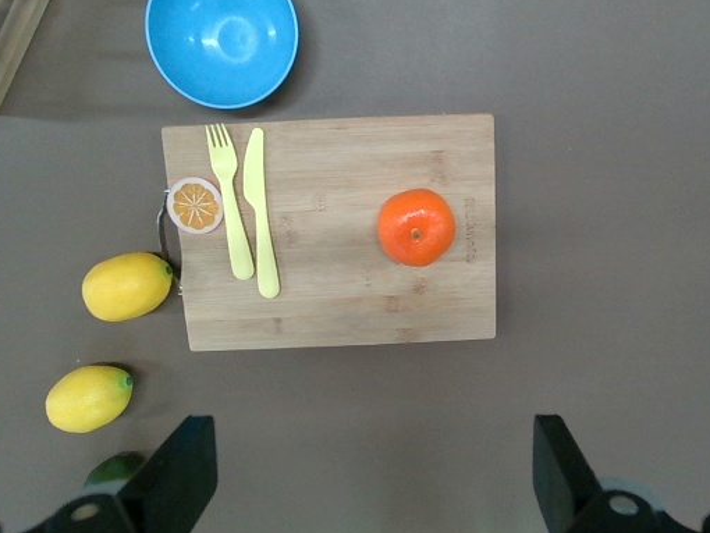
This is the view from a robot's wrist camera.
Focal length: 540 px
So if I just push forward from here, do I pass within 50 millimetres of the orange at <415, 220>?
Yep.
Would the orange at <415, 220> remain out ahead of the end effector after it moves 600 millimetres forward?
Nope.
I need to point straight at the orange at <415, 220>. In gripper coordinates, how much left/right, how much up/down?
Right: 15 millimetres, up: 35 millimetres.
